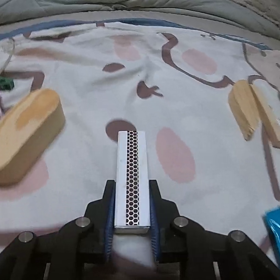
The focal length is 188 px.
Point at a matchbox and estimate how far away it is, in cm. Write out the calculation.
Position in the image: (132, 174)
Edges: (115, 181), (148, 182)
Size in pixels = sqrt((148 - 115)**2 + (182 - 181)**2) = 33 px
Physical size ~ 2.0 cm
Depth = focal length * physical size / size in pixels = 188 * 2.0 / 33 = 11.4 cm
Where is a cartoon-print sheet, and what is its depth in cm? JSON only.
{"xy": [83, 76], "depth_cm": 17.9}
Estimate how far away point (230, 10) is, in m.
0.50
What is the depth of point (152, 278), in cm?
8.4
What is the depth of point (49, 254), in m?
0.06
